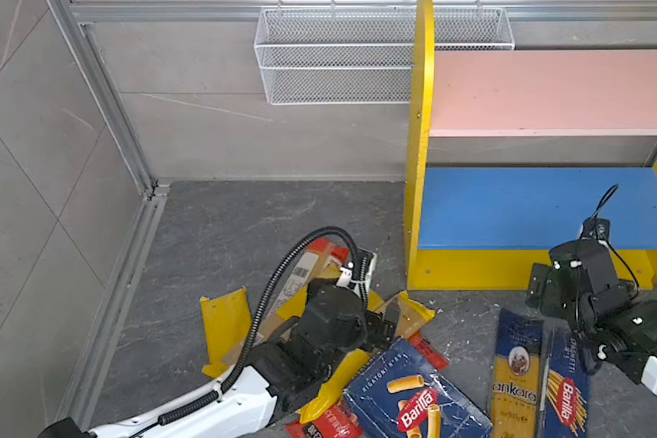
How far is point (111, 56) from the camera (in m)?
1.018
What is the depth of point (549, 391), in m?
0.877
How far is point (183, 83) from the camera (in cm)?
106.3
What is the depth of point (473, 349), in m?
0.960
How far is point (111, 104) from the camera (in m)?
1.071
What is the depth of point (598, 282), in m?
0.600
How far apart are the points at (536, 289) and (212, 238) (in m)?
0.691
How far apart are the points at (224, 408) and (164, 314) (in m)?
0.549
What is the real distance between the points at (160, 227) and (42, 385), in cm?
38.6
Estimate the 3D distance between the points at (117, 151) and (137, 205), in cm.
15.3
